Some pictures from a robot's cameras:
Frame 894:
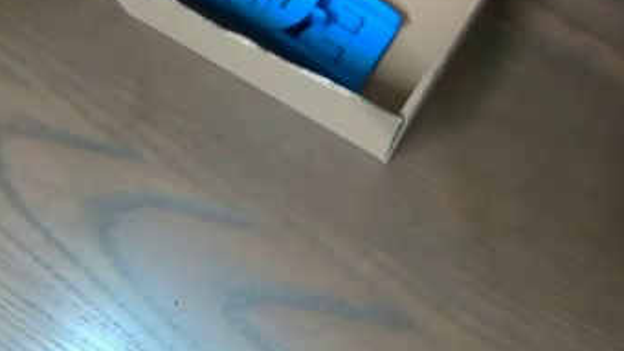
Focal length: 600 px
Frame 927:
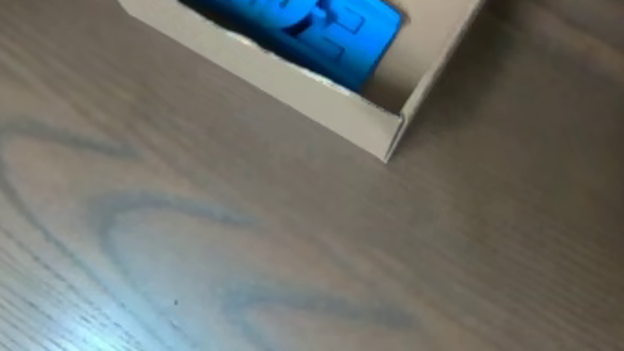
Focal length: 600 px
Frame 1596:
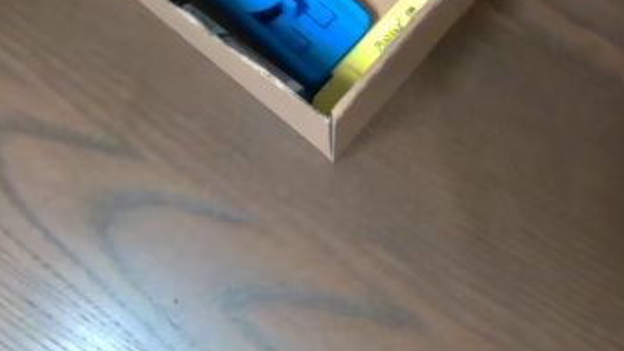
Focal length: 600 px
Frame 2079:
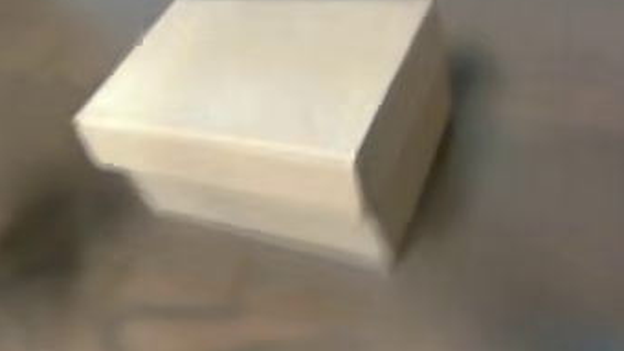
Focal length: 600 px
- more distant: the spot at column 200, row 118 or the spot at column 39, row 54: the spot at column 39, row 54
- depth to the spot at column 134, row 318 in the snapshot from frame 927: 13.7 in
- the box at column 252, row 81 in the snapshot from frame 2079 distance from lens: 13.7 in
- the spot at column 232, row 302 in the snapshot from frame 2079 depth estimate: 15.1 in
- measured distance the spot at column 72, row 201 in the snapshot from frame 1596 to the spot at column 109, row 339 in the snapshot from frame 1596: 3.5 in
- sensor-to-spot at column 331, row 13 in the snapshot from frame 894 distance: 14.3 in
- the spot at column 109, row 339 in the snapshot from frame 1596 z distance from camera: 13.6 in
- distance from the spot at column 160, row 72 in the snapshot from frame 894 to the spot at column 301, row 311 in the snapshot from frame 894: 6.8 in
